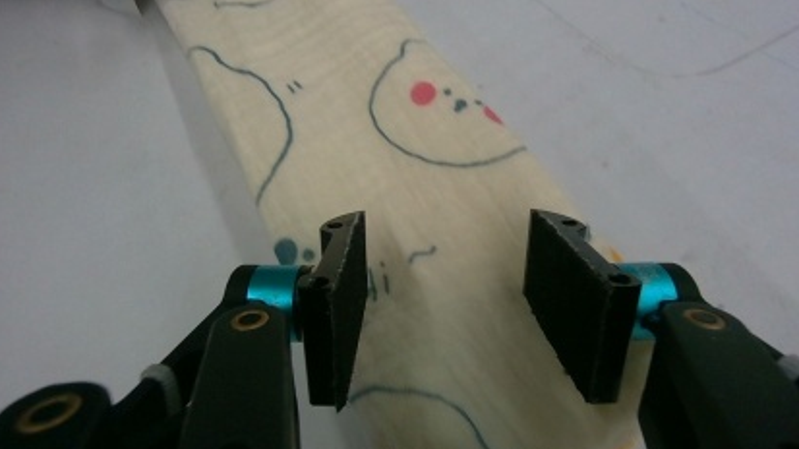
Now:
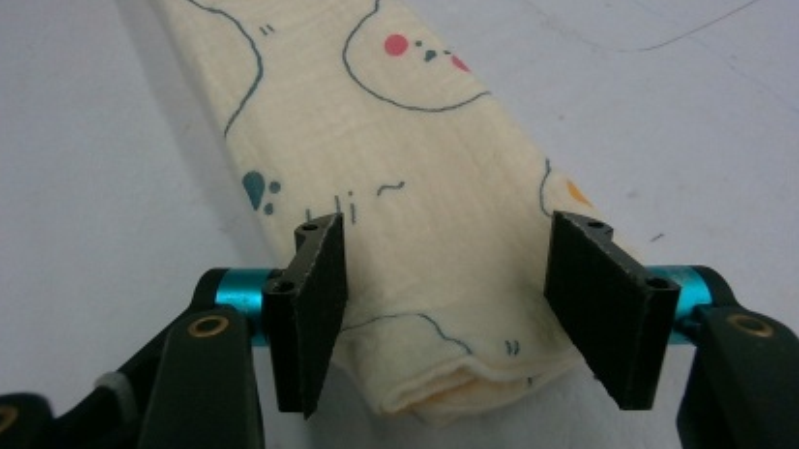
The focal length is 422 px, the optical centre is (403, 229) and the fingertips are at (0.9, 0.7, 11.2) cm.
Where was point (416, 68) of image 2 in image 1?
[446, 119]
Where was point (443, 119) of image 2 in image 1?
[475, 175]
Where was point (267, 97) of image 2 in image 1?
[298, 162]
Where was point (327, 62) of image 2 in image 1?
[354, 117]
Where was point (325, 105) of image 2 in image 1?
[354, 165]
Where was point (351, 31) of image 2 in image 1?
[376, 80]
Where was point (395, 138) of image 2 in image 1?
[424, 197]
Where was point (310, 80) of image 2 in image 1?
[338, 139]
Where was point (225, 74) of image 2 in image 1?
[256, 139]
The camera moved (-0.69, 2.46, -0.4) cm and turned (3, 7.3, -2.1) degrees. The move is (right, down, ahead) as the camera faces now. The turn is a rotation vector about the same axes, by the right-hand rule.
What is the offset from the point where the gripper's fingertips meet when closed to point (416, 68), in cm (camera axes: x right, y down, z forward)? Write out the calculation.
In image 1: (446, 119)
Lens distortion: small
Without the rotation = (446, 119) rotated by (-3, -7.3, 2.1) degrees = (395, 143)
Parallax in y = 143 - 68 = 75 px
Pixels from centre = 143 - 229 = -86 px
Depth = (focal length × move down - pixels from centre × move ahead) / parallax = (422 × 2.46 - (-86) × (-0.4)) / 75 = (1038.12 - 34.4) / 75 = 1003.72 / 75 = 13.4 cm
Right of the camera = (x - centre x) × depth / focal length = (416 - 403) × 13.4 / 422 = 0.4 cm
Down from the camera = (y - centre y) × depth / focal length = (68 - 229) × 13.4 / 422 = -5.1 cm
Offset = (right, down, depth) - fingertips = (0.4, -5.1, 13.4) - (0.9, 0.7, 11.2) = (-0.5, -5.8, 2.2) cm
Between the fingers? no
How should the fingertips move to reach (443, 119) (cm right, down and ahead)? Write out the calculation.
In image 1: (475, 175)
Lens distortion: small
Without the rotation = (475, 175) rotated by (-3, -7.3, 2.1) degrees = (422, 200)
Parallax in y = 200 - 119 = 81 px
Pixels from centre = 200 - 229 = -29 px
Depth = (focal length × move down - pixels from centre × move ahead) / parallax = (422 × 2.46 - (-29) × (-0.4)) / 81 = (1038.12 - 11.6) / 81 = 1026.52 / 81 = 12.7 cm
Right of the camera = (x - centre x) × depth / focal length = (443 - 403) × 12.7 / 422 = 1.2 cm
Down from the camera = (y - centre y) × depth / focal length = (119 - 229) × 12.7 / 422 = -3.3 cm
Offset = (right, down, depth) - fingertips = (1.2, -3.3, 12.7) - (0.9, 0.7, 11.2) = (0.3, -4.0, 1.5) cm
Between the fingers? no
